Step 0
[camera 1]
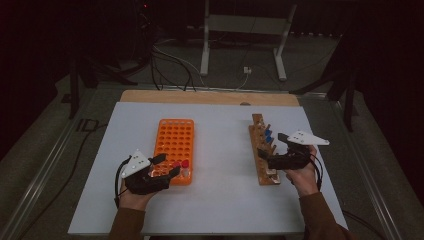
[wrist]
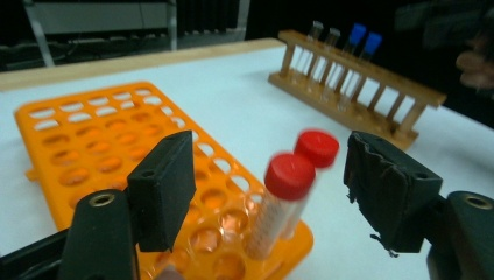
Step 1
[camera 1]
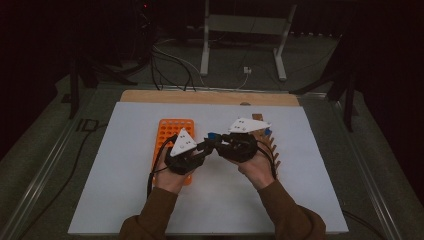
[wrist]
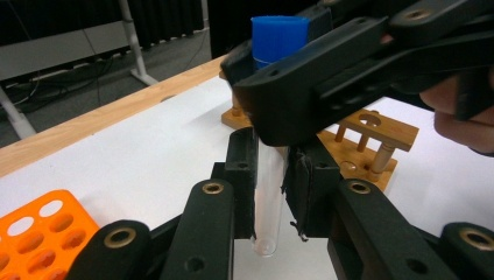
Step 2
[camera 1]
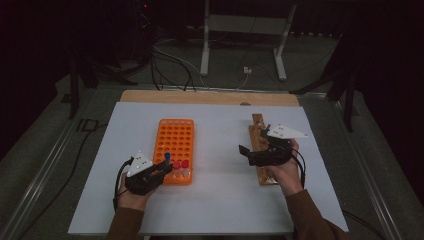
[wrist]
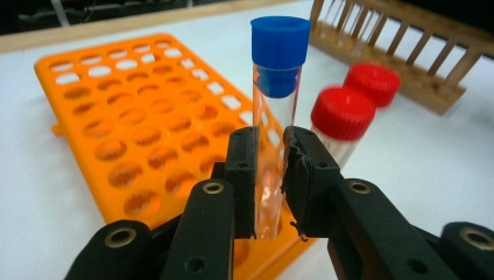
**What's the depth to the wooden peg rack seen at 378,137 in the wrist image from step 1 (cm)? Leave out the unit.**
24.8

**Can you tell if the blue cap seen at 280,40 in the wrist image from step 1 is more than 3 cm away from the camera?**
Yes

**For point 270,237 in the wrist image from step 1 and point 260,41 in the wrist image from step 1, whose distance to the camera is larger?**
point 270,237 in the wrist image from step 1

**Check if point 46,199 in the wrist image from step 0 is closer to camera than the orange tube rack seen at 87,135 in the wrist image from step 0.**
Yes

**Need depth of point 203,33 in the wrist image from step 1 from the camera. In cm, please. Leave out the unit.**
255.7

